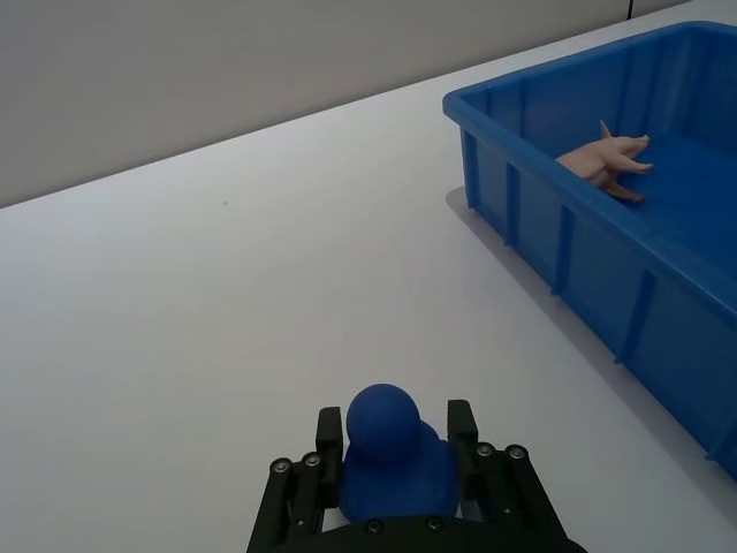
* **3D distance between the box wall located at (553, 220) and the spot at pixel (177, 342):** 0.194 metres
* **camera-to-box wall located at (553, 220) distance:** 0.199 metres
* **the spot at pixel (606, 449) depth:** 0.162 metres
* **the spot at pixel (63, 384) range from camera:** 0.227 metres
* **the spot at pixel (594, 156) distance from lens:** 0.251 metres
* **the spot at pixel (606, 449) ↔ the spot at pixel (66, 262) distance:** 0.345 metres
